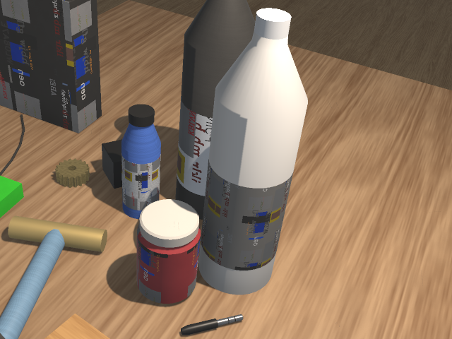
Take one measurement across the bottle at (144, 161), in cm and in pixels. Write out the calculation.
Physical span ≈ 4.5 cm
Opposite edges: (121, 161), (159, 161)
Span in the image = 159 - 121 = 38 px
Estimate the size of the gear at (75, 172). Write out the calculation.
Physical span ≈ 4.4 cm
Opposite edges: (55, 175), (89, 171)
Span in the image = √((89 - 55)² + (175 - 171)²) = 34 px
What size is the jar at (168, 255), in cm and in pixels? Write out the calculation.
Physical span ≈ 11.2 cm
Opposite edges: (168, 199), (168, 303)
Span in the image = 303 - 199 = 104 px
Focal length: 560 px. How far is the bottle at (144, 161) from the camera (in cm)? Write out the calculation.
Distance = focal length · physical span / span in the image = 560 · 4.5 / 38 = 66.3 cm
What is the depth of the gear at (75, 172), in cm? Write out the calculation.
Distance = focal length · physical span / span in the image = 560 · 4.4 / 34 = 72.5 cm
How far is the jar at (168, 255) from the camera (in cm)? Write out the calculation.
Distance = focal length · physical span / span in the image = 560 · 11.2 / 104 = 60.3 cm
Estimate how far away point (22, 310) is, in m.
0.560
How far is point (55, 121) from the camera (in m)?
0.860
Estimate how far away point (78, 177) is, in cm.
74.8
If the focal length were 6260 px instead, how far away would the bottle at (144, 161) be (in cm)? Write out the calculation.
Distance = focal length · physical span / span in the image = 6260 · 4.5 / 38 = 741.3 cm
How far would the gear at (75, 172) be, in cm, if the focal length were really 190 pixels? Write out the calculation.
Distance = focal length · physical span / span in the image = 190 · 4.4 / 34 = 24.6 cm
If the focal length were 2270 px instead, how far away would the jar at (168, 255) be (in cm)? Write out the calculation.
Distance = focal length · physical span / span in the image = 2270 · 11.2 / 104 = 244.5 cm
